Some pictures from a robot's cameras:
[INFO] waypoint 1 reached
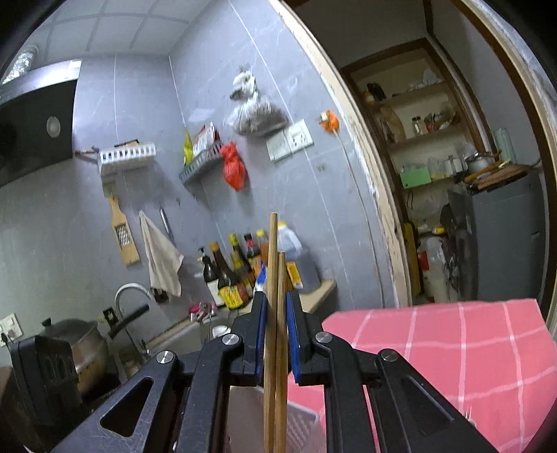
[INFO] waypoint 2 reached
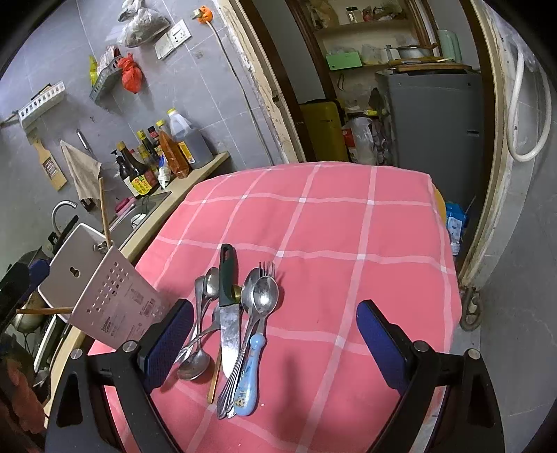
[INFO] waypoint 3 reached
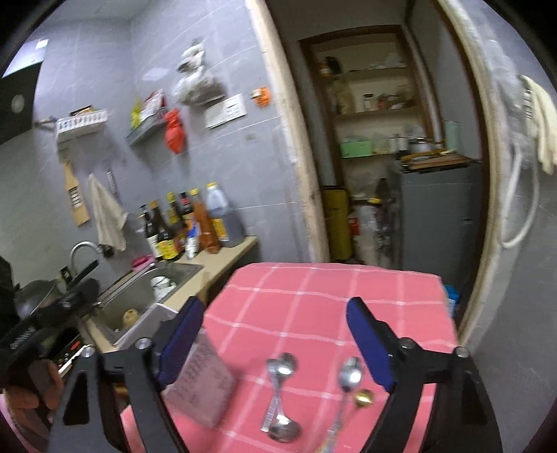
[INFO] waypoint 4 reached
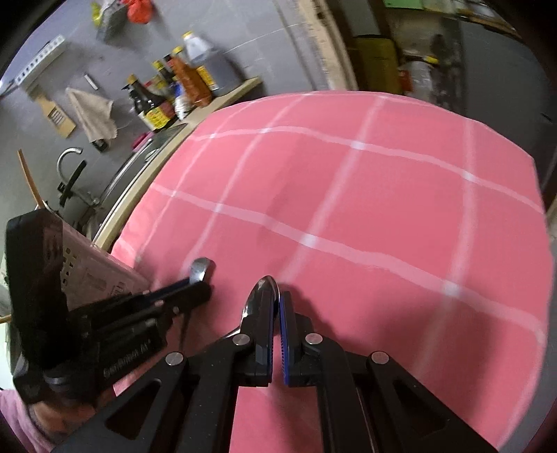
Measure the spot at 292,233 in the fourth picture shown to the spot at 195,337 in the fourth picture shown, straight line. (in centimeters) The segment joining the spot at 292,233 in the fourth picture shown and the spot at 195,337 in the fourth picture shown has a length of 11.5 centimeters.
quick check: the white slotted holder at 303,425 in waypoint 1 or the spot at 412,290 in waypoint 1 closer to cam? Measured from the camera, the closer of the white slotted holder at 303,425 in waypoint 1 and the spot at 412,290 in waypoint 1 is the white slotted holder at 303,425 in waypoint 1.
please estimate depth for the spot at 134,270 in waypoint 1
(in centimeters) Looking through the camera, the spot at 134,270 in waypoint 1 is about 70.2 centimeters away.
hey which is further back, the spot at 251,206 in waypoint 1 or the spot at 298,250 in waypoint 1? Between the spot at 251,206 in waypoint 1 and the spot at 298,250 in waypoint 1, the object deeper in the scene is the spot at 251,206 in waypoint 1.
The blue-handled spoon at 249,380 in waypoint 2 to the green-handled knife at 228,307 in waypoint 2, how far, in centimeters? Measured point to point, the blue-handled spoon at 249,380 in waypoint 2 and the green-handled knife at 228,307 in waypoint 2 are 9.3 centimeters apart.
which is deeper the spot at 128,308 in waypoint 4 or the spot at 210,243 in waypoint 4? Out of the spot at 128,308 in waypoint 4 and the spot at 210,243 in waypoint 4, the one further from the camera is the spot at 210,243 in waypoint 4.
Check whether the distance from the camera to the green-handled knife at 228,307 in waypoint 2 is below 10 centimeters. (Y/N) N
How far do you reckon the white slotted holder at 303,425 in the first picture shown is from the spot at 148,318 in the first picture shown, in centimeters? The estimated distance from the spot at 148,318 in the first picture shown to the white slotted holder at 303,425 in the first picture shown is 79.4 centimeters.
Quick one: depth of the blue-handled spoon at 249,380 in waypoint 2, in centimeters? The range from the camera to the blue-handled spoon at 249,380 in waypoint 2 is 17.1 centimeters.
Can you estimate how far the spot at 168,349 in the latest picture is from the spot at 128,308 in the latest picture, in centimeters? The actual distance between the spot at 128,308 in the latest picture and the spot at 168,349 in the latest picture is close to 5.1 centimeters.
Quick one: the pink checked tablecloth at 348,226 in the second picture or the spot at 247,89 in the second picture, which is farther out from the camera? Of the spot at 247,89 in the second picture and the pink checked tablecloth at 348,226 in the second picture, the more distant from the viewpoint is the spot at 247,89 in the second picture.
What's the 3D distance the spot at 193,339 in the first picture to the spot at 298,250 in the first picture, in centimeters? Between the spot at 193,339 in the first picture and the spot at 298,250 in the first picture, the distance is 52.2 centimeters.
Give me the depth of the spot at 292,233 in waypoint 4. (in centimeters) The estimated depth of the spot at 292,233 in waypoint 4 from the camera is 16.2 centimeters.
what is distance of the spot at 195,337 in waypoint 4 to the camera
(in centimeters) The estimated depth of the spot at 195,337 in waypoint 4 from the camera is 15.4 centimeters.
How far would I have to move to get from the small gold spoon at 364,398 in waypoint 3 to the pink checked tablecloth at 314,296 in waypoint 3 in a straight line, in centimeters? The small gold spoon at 364,398 in waypoint 3 and the pink checked tablecloth at 314,296 in waypoint 3 are 23.8 centimeters apart.
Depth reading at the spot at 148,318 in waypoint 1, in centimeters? The camera's distance to the spot at 148,318 in waypoint 1 comes out to 70.8 centimeters.
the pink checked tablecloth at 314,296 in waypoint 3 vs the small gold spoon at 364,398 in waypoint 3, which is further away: Looking at the pink checked tablecloth at 314,296 in waypoint 3 and the small gold spoon at 364,398 in waypoint 3, the one further back is the pink checked tablecloth.
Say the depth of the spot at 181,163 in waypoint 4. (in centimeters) The depth of the spot at 181,163 in waypoint 4 is 29.1 centimeters.
